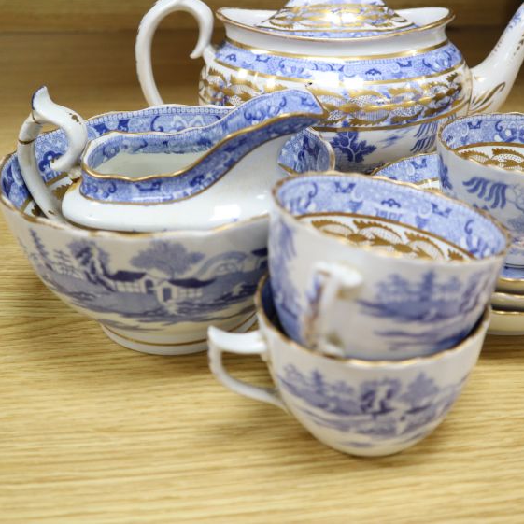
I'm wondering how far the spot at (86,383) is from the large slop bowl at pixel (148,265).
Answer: 0.078 metres
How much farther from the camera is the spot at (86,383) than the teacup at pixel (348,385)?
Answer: 0.083 metres
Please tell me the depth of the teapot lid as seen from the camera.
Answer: 0.658 metres
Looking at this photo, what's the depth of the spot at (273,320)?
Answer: 0.470 metres
